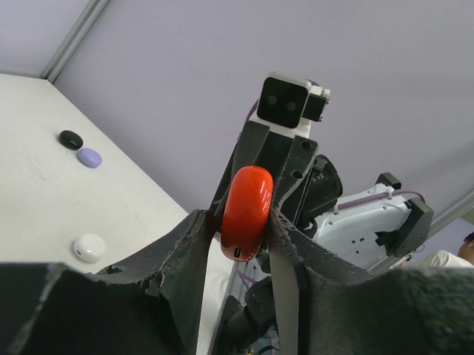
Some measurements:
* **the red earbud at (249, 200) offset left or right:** Right by 5mm.
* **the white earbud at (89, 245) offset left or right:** Left by 232mm.
